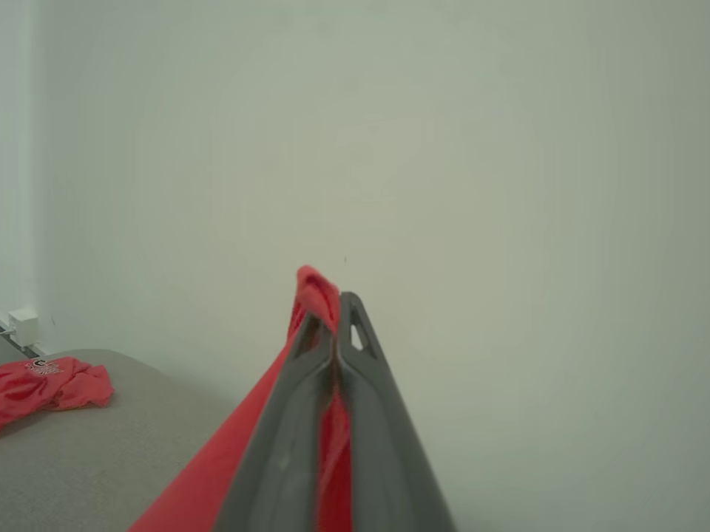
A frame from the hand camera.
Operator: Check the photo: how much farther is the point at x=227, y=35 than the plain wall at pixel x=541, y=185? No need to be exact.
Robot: Around 192 millimetres, I think.
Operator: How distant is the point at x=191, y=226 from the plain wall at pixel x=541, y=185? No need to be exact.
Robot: Roughly 599 millimetres.
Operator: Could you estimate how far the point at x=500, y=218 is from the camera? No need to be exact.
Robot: Depth: 463 millimetres.
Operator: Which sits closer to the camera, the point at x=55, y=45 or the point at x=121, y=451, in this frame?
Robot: The nearer one is the point at x=121, y=451.
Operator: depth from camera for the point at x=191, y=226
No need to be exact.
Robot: 701 millimetres or so.
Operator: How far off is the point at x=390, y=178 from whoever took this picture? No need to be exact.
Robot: Roughly 524 millimetres from the viewpoint.
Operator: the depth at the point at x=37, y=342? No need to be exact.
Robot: About 1010 millimetres from the camera.
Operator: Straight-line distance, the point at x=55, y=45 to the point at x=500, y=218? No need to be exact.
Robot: Roughly 1111 millimetres in a straight line.
